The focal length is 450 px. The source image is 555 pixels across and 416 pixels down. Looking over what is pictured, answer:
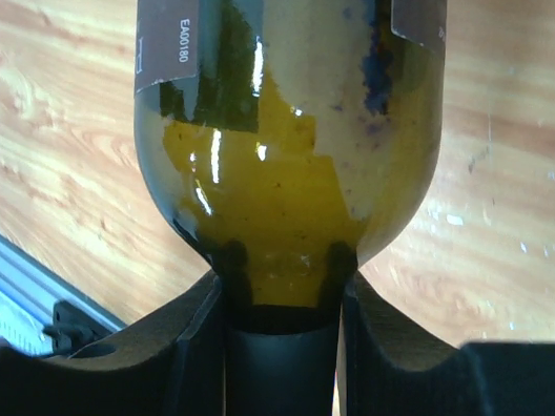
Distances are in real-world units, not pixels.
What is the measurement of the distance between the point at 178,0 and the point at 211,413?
0.09m

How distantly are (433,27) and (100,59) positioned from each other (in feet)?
1.22

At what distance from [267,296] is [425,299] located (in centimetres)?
19.3

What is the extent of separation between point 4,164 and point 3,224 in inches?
3.00

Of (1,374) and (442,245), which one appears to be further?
(442,245)

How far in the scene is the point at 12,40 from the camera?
0.47 meters

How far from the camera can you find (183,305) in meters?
0.10

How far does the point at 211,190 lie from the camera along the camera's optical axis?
9.2 centimetres

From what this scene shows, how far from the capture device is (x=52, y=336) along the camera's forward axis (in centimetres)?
49.2

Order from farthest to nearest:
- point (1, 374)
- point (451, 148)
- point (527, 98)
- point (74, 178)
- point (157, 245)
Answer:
1. point (74, 178)
2. point (157, 245)
3. point (451, 148)
4. point (527, 98)
5. point (1, 374)

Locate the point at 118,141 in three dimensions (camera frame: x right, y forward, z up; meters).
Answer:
(-0.139, 0.405, 0.058)

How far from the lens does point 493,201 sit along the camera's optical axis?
0.23m

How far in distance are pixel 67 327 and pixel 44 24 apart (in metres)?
0.30

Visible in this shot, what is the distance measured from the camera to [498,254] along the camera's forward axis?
0.24 meters

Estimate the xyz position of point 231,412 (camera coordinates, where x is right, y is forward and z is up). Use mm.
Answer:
(-10, 105, -47)

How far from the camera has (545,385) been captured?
0.03 meters

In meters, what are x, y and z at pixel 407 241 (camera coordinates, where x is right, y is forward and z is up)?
(0.078, 0.267, -0.020)

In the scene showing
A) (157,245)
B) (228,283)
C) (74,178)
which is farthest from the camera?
(74,178)

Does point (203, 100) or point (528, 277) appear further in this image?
point (528, 277)

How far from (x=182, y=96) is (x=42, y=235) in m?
0.48

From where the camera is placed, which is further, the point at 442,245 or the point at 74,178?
the point at 74,178

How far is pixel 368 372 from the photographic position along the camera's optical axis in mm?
72

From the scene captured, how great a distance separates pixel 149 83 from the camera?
0.314ft
